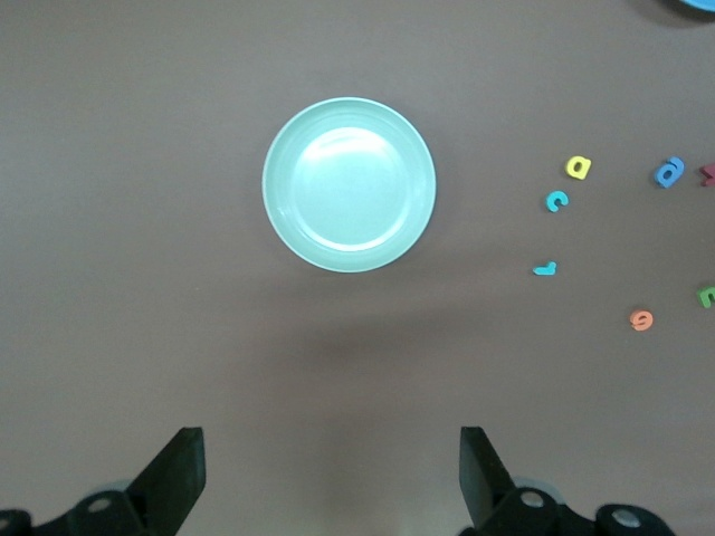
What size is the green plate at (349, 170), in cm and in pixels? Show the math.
Actual span ≈ 19.7 cm
Opposite edges: (349, 97), (349, 271)
Span in the image = 271 - 97 = 174 px
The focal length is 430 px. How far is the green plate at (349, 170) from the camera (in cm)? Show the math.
Depth = focal length · actual span / span in the image = 430 · 19.7 / 174 = 48.7 cm
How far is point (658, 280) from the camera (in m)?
0.545
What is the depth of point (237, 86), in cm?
49.4
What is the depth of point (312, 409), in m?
0.580
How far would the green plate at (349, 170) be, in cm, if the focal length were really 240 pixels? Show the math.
Depth = focal length · actual span / span in the image = 240 · 19.7 / 174 = 27.2 cm
